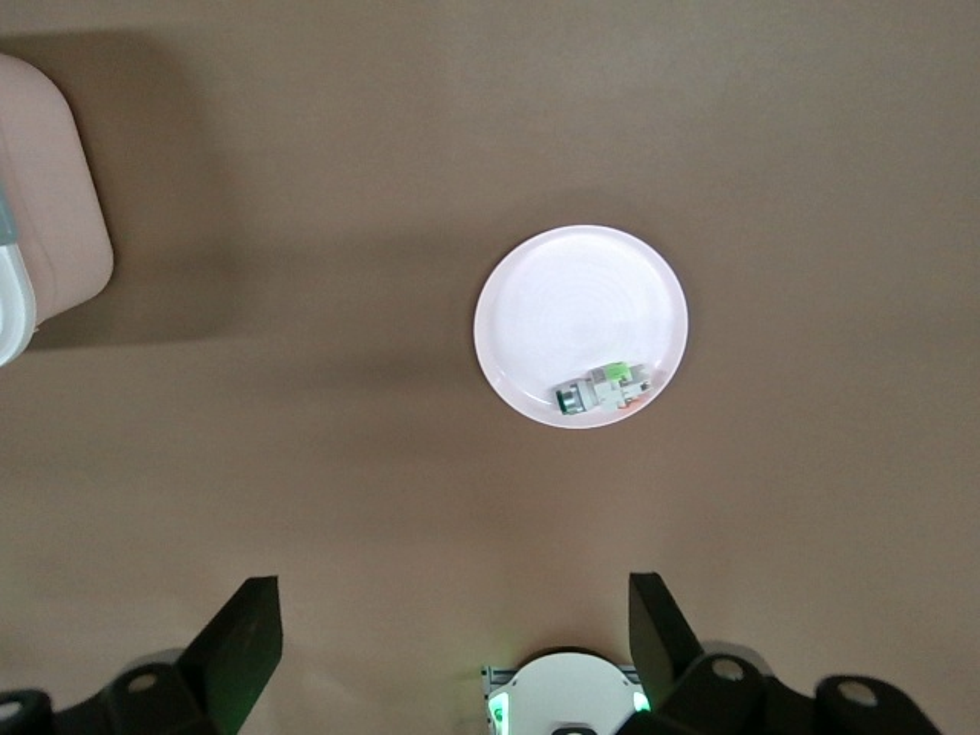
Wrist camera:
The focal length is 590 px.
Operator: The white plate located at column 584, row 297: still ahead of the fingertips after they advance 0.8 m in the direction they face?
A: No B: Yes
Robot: A
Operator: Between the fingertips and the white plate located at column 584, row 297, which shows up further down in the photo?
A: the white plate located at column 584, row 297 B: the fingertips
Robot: B
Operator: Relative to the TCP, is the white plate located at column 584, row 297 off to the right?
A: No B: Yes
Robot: B
